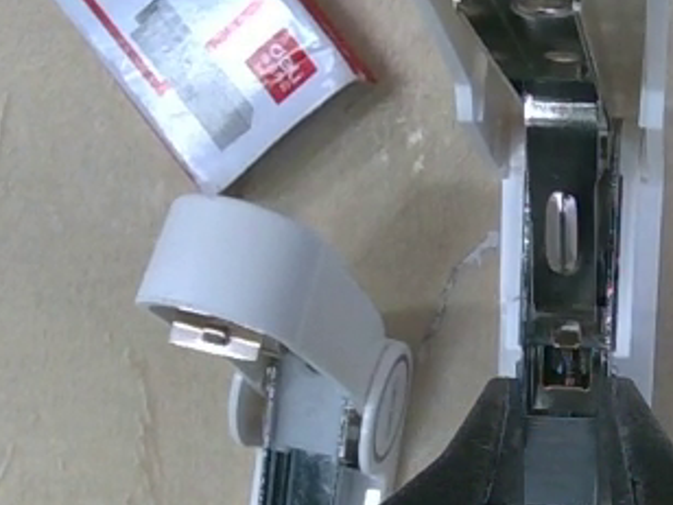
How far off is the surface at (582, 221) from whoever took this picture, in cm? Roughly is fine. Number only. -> 14
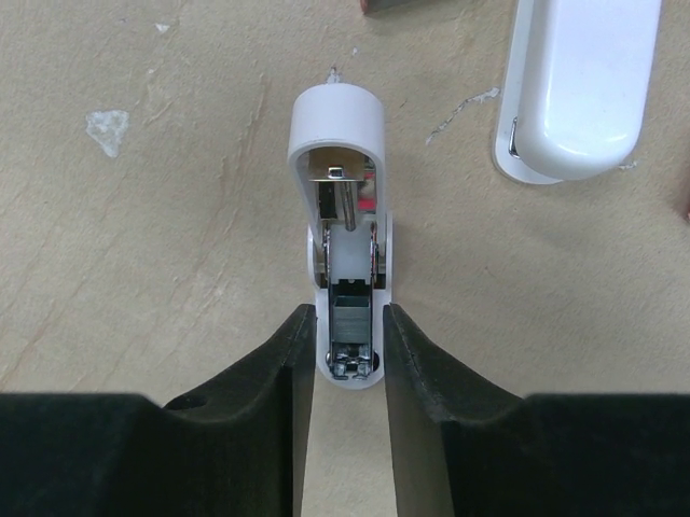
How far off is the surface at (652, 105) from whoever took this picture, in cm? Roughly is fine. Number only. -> 16
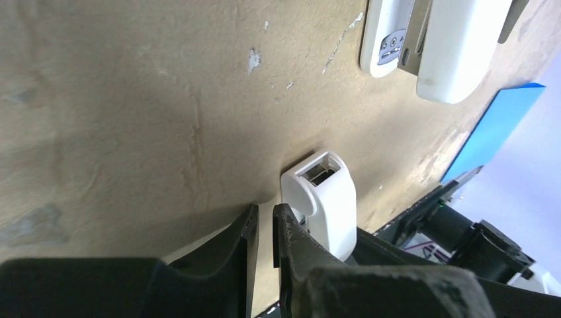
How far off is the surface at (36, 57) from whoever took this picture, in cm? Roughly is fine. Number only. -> 6
